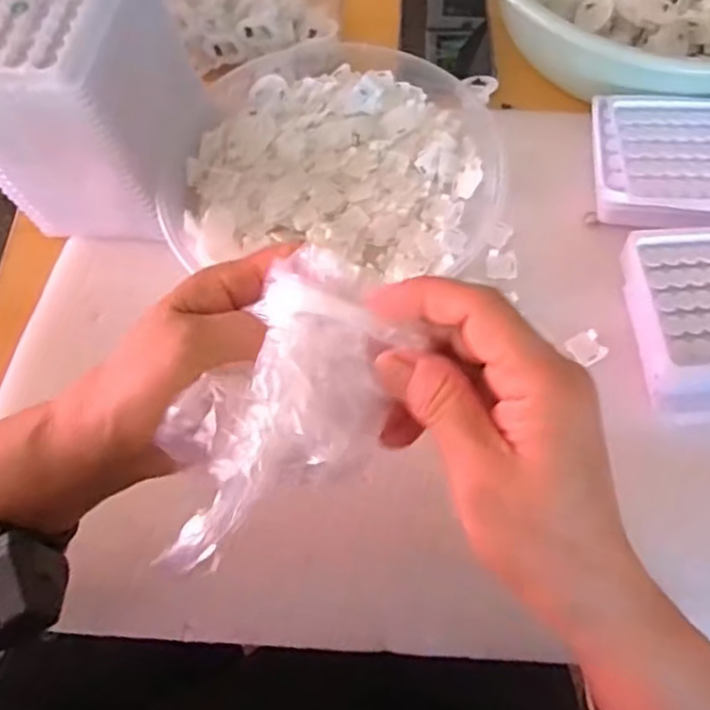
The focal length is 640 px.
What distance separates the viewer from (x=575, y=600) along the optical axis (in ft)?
0.73

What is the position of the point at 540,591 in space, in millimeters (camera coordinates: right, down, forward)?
(64, 78, 225)

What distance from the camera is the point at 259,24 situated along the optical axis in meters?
0.47

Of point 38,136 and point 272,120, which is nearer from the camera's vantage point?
point 38,136

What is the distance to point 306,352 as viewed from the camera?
0.24m

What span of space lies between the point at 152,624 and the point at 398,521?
13.7 cm

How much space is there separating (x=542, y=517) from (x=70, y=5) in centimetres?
35.6

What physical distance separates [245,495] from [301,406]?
0.04 metres

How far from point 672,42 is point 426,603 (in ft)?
1.46

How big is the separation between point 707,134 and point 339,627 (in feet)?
1.27

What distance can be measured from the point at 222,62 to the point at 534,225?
286 millimetres

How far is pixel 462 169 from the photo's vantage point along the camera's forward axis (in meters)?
0.45

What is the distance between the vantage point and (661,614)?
0.23m

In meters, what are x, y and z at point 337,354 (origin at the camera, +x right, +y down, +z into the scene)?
(-0.006, -0.002, 0.246)

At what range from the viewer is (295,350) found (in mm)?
242

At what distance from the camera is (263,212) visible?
43.8 centimetres

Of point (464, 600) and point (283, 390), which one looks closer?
point (283, 390)

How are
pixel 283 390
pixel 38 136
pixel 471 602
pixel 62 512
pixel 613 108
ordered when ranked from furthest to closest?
pixel 613 108, pixel 38 136, pixel 471 602, pixel 62 512, pixel 283 390

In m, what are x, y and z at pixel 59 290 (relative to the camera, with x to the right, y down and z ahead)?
(-0.193, -0.046, 0.436)

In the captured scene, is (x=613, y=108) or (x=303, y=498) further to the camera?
(x=613, y=108)

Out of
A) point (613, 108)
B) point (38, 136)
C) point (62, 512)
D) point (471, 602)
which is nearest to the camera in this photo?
point (62, 512)

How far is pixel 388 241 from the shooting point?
0.43 meters

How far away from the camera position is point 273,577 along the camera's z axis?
0.37 metres
